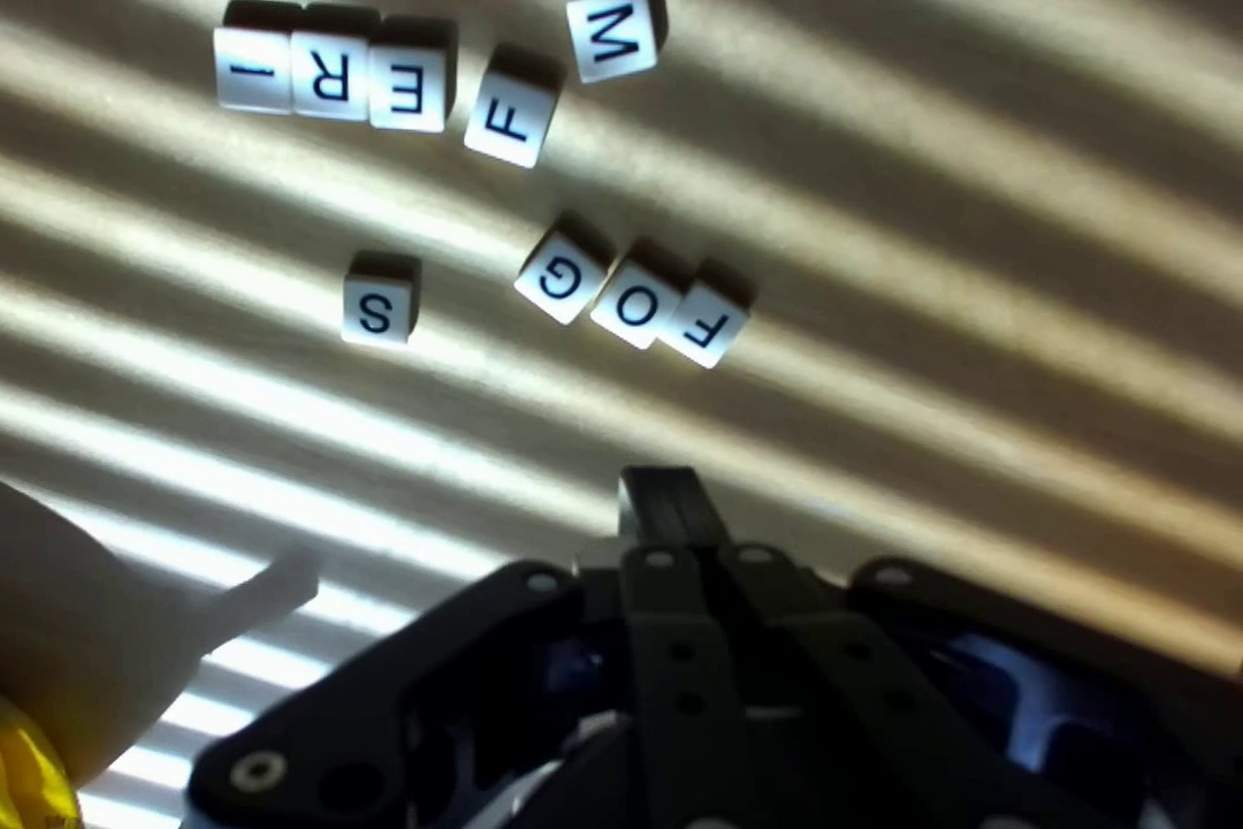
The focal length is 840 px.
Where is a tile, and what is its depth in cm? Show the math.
Position in the image: (406, 67)
Opposite edges: (407, 129), (409, 48)
Size in pixels = sqrt((409 - 407)**2 + (129 - 48)**2) = 81 px
True size ~ 1.8 cm
Depth = focal length * true size / size in pixels = 840 * 1.8 / 81 = 18.7 cm
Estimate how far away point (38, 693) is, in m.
0.312
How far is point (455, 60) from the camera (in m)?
0.206
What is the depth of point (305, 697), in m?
0.097
